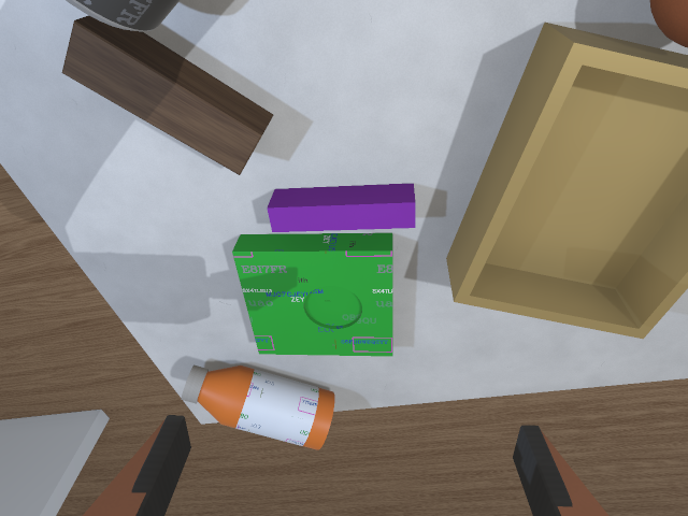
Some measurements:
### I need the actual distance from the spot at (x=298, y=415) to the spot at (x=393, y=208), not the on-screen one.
20.6 centimeters.

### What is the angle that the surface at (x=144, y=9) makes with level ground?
62°.

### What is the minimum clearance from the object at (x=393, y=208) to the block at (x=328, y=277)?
1.8 centimeters.

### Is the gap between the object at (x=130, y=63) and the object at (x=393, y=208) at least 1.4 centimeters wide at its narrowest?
Yes.

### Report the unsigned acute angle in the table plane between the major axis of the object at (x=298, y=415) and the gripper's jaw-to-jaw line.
20°.

